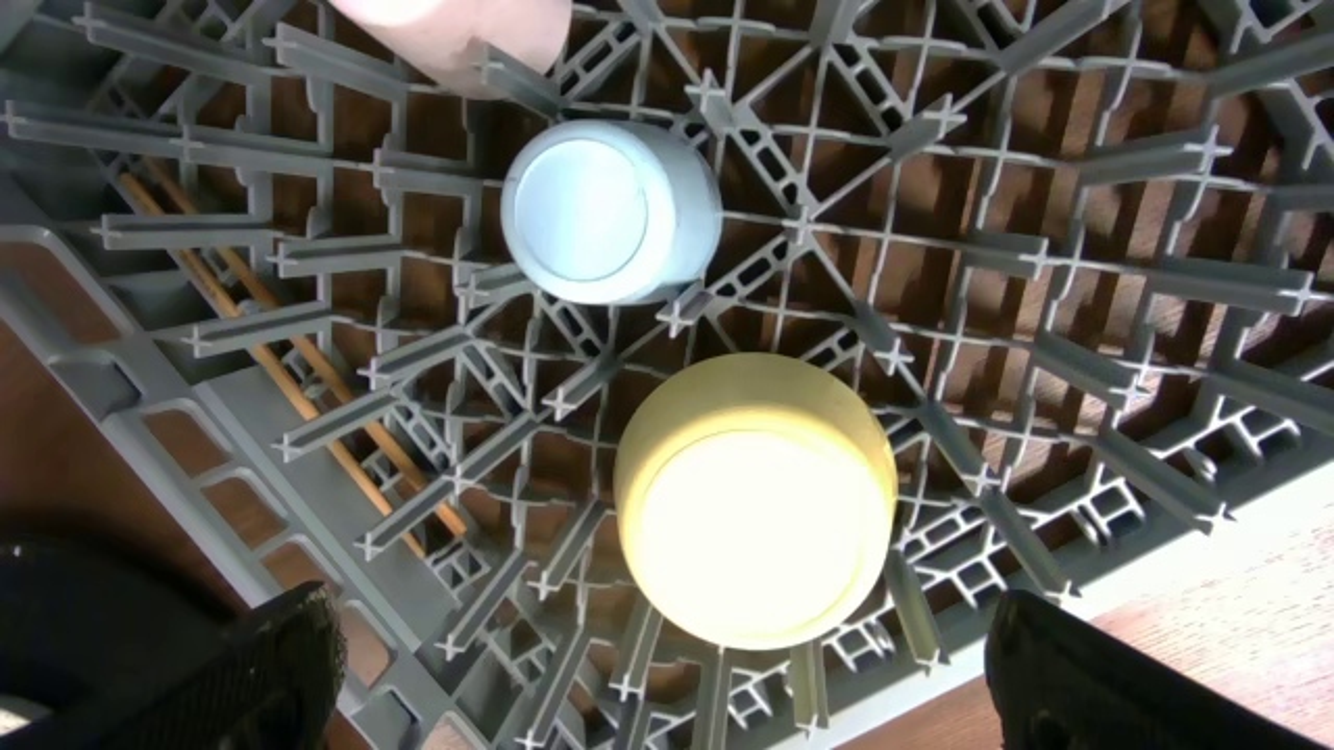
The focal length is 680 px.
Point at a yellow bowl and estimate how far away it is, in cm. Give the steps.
Pixel: (757, 482)
Edge pixels: (755, 355), (755, 648)
Span in pixels = 648 - 355 = 293 px
True span ≈ 11.2 cm
Distance from the camera = focal length · true span / span in pixels = 680 · 11.2 / 293 = 26.0 cm
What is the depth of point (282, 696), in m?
0.082
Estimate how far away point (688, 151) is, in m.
0.240
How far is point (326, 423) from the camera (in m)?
0.296
